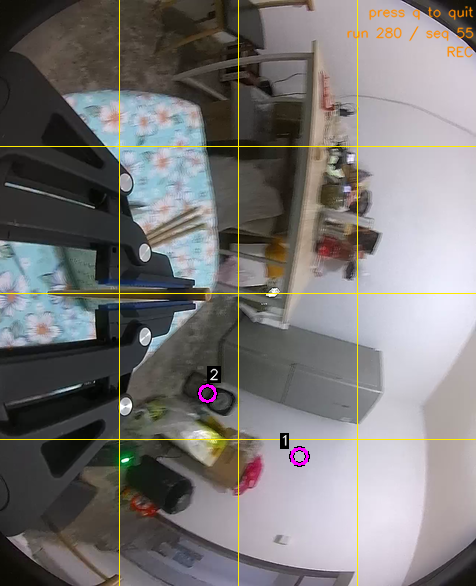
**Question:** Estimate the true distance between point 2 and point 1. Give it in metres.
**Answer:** Roughly 1.09 meters

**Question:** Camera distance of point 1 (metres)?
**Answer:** Roughly 1.69 meters

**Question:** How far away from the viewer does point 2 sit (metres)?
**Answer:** Roughly 1.81 meters

